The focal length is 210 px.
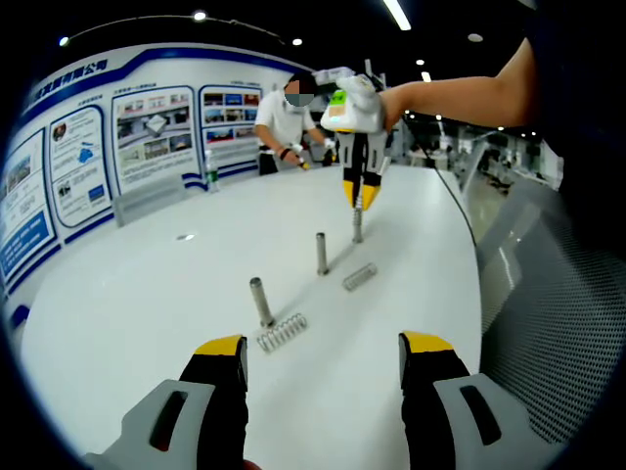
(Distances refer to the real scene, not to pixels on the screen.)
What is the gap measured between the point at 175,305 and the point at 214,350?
205mm

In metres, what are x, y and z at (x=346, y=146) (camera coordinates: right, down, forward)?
(0.043, -0.145, 0.295)

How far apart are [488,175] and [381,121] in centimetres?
565.2

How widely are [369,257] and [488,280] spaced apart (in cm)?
20.8

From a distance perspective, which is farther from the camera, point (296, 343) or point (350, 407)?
point (296, 343)

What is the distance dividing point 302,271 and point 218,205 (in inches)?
21.67

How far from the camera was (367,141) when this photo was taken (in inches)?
10.70

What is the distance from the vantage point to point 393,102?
0.779 ft

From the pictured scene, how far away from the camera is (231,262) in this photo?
1.052 ft

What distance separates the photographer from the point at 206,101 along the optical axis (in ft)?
5.495

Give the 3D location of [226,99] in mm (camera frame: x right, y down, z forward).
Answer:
(-1088, -1662, 1859)

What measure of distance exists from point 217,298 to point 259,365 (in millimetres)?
122

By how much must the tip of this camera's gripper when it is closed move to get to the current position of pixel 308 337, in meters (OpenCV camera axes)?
(-0.013, 0.036, 0.072)

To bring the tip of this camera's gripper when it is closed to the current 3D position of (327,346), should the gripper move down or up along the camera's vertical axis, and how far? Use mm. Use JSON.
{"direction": "down", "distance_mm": 40}

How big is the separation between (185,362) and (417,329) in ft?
0.778

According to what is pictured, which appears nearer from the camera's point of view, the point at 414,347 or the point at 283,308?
the point at 414,347

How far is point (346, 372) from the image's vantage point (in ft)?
0.487

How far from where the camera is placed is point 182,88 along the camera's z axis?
1.374 metres

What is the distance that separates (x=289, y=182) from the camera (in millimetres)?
954

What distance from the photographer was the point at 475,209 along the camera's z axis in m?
2.396

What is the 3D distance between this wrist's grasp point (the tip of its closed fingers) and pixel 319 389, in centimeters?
6.4

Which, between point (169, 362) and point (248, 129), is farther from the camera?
point (248, 129)

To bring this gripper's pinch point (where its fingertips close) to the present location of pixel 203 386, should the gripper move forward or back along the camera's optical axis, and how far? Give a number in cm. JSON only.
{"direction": "back", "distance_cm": 6.1}

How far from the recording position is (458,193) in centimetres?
65.3

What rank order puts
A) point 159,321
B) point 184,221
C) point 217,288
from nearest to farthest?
point 159,321, point 217,288, point 184,221

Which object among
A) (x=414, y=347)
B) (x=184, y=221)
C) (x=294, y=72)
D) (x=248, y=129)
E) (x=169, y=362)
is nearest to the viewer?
(x=414, y=347)

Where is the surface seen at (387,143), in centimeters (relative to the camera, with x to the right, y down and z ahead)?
(10.1, -14.1, 26.7)
